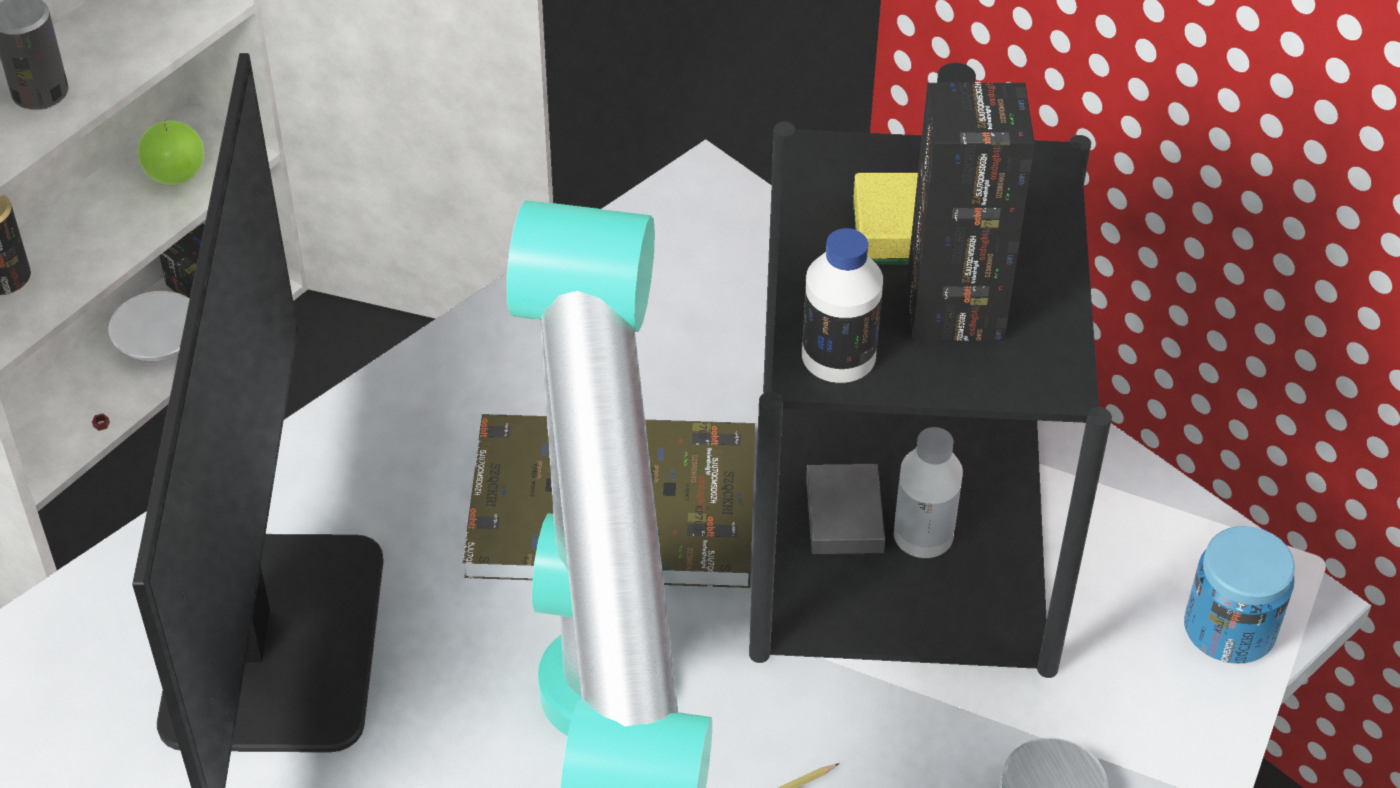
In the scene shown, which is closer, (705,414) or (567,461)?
(567,461)

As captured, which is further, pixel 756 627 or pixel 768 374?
pixel 768 374

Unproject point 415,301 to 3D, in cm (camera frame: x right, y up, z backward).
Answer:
(-38.6, 12.6, -321.6)

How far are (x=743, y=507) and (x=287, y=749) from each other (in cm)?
44.5

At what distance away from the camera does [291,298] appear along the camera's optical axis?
2.056m

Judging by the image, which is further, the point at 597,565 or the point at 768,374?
the point at 768,374

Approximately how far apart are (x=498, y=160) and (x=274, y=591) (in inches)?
41.27

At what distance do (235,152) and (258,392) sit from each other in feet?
0.686

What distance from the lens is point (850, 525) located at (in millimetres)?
2058

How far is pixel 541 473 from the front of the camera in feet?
6.898

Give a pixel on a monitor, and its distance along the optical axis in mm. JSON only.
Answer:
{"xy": [228, 503], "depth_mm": 1783}

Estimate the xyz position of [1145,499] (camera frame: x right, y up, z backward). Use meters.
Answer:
(0.398, -0.094, -2.116)

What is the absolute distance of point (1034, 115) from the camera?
8.062 feet

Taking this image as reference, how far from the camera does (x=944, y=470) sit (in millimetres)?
1989

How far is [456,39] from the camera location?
2.833 metres

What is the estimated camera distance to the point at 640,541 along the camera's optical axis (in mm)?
1524

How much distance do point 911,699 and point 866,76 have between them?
5.757ft

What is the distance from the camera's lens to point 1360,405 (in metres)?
2.331
